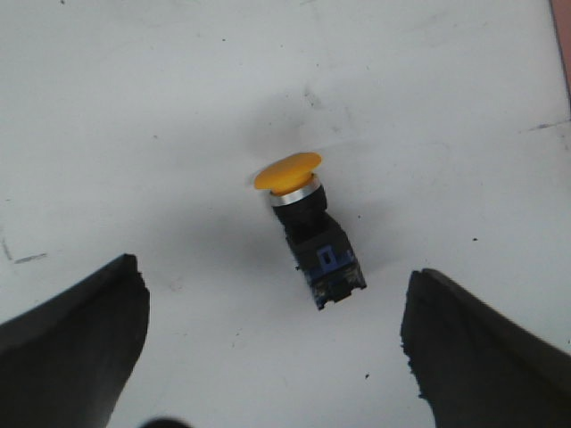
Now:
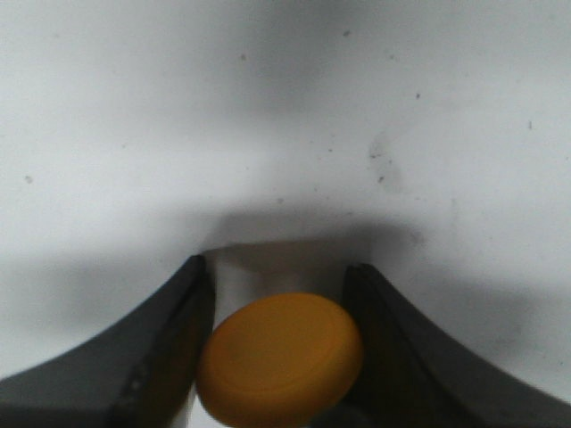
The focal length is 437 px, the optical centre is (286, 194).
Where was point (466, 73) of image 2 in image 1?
[332, 52]
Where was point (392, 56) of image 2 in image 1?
[300, 51]
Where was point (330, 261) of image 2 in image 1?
[298, 147]
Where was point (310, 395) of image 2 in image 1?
[300, 175]
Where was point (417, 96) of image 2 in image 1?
[315, 65]
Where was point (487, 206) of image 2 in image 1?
[359, 106]
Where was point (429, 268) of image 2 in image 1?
[343, 141]
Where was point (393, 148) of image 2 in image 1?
[311, 89]
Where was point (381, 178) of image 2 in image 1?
[312, 104]
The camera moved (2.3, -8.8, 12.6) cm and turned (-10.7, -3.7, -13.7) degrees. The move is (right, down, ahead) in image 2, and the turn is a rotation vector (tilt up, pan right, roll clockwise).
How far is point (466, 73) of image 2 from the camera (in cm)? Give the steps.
In image 1: (332, 52)
Lens distortion: small
Without the rotation = (332, 52) rotated by (10.7, 3.7, 13.7) degrees = (411, -26)
Shift in y = -26 - 73 = -99 px
Pixels from centre = -26 - 194 = -220 px
Depth = (focal length * move down - pixels from centre * move ahead) / shift = (437 * (-8.8) - (-220) * 12.6) / (-99) = (-3845.6 - (-2772)) / (-99) = -1073.6 / (-99) = 10.8 cm
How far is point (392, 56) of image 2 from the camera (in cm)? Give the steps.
In image 1: (300, 51)
Lens distortion: small
Without the rotation = (300, 51) rotated by (10.7, 3.7, 13.7) degrees = (377, -35)
Shift in y = -35 - 56 = -91 px
Pixels from centre = -35 - 194 = -229 px
Depth = (focal length * move down - pixels from centre * move ahead) / shift = (437 * (-8.8) - (-229) * 12.6) / (-91) = (-3845.6 - (-2885.4)) / (-91) = -960.2 / (-91) = 10.6 cm
